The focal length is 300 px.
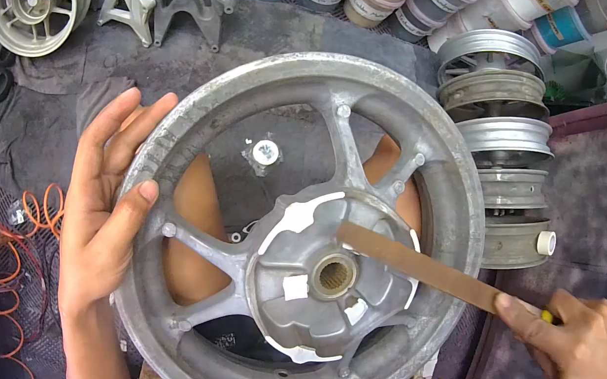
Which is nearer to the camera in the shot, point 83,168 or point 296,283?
point 83,168

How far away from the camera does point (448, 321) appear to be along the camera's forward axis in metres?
0.29

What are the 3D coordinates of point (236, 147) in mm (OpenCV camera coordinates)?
(-172, -108, 767)

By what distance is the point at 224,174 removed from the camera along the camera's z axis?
0.77 meters

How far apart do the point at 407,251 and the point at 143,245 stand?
206 mm

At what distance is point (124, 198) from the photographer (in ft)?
0.58

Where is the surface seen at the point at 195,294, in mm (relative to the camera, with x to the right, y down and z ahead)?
(-115, 117, 303)

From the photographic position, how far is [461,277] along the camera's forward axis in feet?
0.66

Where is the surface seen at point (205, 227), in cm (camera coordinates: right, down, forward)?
(-11.5, 4.5, 34.1)

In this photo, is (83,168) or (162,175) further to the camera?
(162,175)

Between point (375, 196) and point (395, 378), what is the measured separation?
0.21 m

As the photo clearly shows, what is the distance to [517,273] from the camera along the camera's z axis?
793 millimetres

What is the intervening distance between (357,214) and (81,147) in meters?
0.20

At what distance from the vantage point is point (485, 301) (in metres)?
0.19

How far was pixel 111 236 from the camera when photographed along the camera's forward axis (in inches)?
6.40

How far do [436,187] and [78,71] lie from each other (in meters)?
0.92

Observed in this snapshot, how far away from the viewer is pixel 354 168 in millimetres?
244

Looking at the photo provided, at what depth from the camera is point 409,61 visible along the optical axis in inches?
35.21

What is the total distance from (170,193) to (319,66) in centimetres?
16.0

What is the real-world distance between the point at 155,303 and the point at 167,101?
171 millimetres
